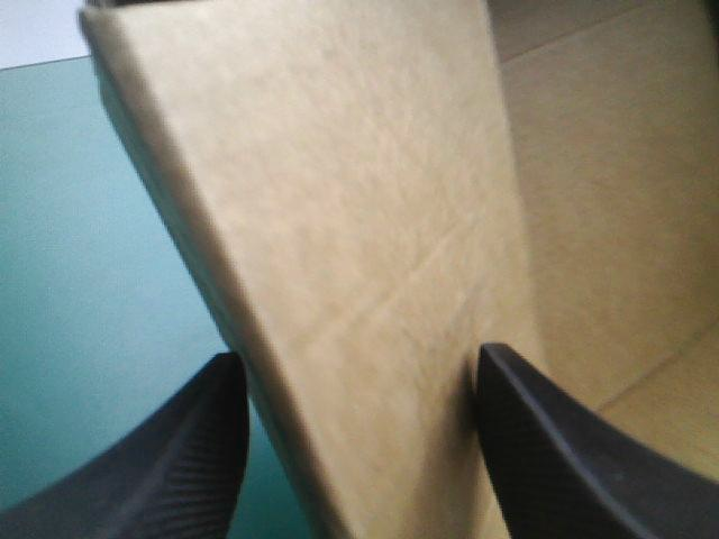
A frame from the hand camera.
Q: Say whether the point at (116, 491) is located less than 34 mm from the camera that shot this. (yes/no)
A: no
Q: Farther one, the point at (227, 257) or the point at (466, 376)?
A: the point at (466, 376)
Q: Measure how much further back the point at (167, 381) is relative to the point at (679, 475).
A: 284 mm
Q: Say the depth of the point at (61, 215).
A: 399 mm
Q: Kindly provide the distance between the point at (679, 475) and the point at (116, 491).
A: 70 mm
